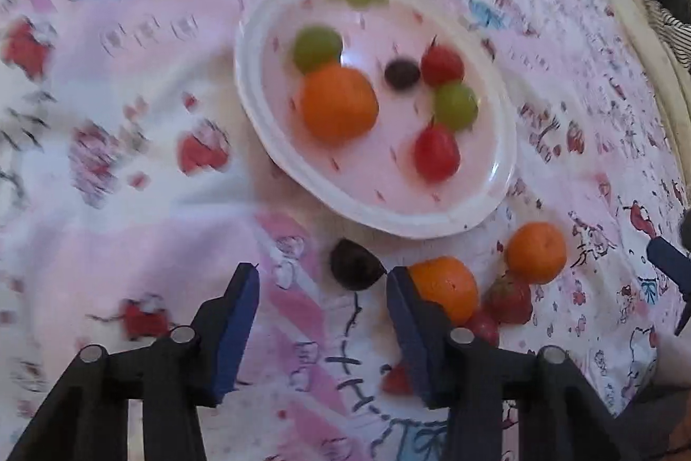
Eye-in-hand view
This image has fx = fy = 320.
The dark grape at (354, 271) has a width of 2.7 cm.
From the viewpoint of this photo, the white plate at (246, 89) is 14.7 cm away.
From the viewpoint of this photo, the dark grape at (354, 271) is 14.7 cm away.
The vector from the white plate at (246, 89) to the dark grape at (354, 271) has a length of 10.0 cm.
